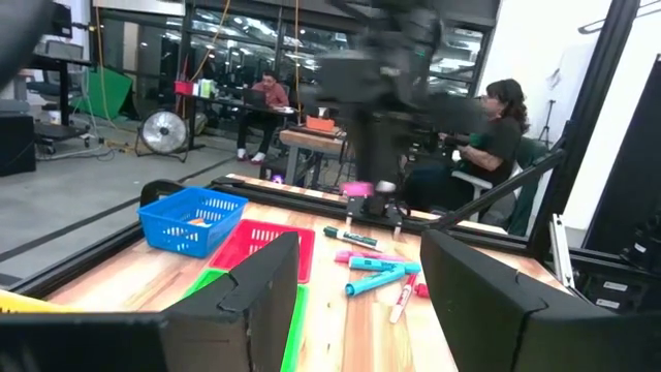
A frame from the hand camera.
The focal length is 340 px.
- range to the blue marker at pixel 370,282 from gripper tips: 39.1 cm
